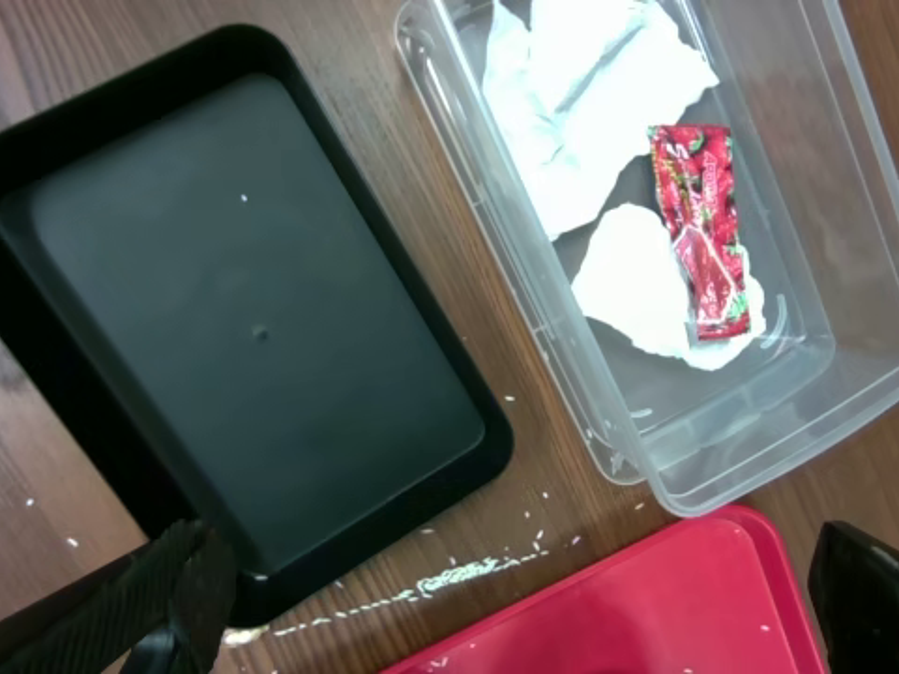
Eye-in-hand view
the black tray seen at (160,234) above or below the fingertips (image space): above
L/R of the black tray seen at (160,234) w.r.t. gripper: left
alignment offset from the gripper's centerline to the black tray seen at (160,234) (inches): left 7.8; down 0.9
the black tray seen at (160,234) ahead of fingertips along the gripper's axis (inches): 9.8
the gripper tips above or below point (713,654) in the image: above
